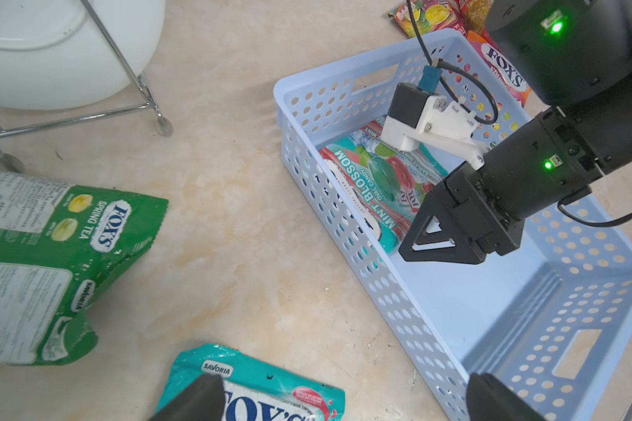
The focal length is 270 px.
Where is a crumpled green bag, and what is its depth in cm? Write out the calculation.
Pixel: (31, 247)
Edge pixels: (28, 365), (59, 181)
Size in the image = √((59 - 28)² + (365 - 181)²) = 187 px
Real size ≈ 12.3 cm
Distance = focal length × real size / size in the image = 270 × 12.3 / 187 = 17.8 cm
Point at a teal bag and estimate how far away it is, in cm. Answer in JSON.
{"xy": [266, 414], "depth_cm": 19.5}
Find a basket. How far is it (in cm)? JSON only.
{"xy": [359, 243], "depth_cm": 21.6}
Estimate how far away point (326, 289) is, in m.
0.25
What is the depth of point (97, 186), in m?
0.23
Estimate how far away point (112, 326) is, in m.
0.20
